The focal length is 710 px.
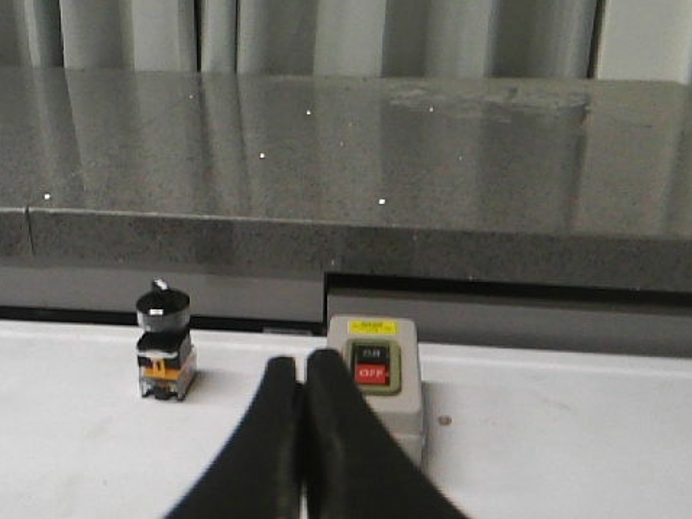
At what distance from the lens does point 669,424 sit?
18.54 inches

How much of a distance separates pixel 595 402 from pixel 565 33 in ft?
2.266

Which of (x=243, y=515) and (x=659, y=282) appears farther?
(x=659, y=282)

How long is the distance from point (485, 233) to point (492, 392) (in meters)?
0.107

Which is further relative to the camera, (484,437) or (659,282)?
(659,282)

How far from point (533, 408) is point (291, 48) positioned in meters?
0.734

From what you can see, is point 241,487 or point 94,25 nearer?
point 241,487

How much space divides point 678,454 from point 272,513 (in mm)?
433

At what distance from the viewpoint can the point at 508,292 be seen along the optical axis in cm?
54.4

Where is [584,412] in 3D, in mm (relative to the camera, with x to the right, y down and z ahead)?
(152, 97, 478)

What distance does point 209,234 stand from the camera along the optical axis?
0.513 meters

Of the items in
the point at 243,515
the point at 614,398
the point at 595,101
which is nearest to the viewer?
the point at 243,515

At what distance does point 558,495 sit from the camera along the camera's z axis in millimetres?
409

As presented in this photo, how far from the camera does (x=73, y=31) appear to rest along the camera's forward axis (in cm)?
97.3

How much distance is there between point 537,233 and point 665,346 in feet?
0.441

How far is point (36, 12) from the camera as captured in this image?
3.217 feet

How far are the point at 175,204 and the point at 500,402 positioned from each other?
0.270 m

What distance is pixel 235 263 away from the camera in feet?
1.711

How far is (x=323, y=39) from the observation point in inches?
41.45

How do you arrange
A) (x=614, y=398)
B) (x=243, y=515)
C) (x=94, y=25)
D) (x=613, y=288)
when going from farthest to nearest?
(x=94, y=25), (x=613, y=288), (x=614, y=398), (x=243, y=515)

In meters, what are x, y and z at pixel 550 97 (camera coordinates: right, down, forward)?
(0.263, -0.209, 0.928)

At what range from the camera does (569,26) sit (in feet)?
3.328

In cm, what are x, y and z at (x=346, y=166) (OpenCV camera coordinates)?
(0.1, -8.2, 62.9)
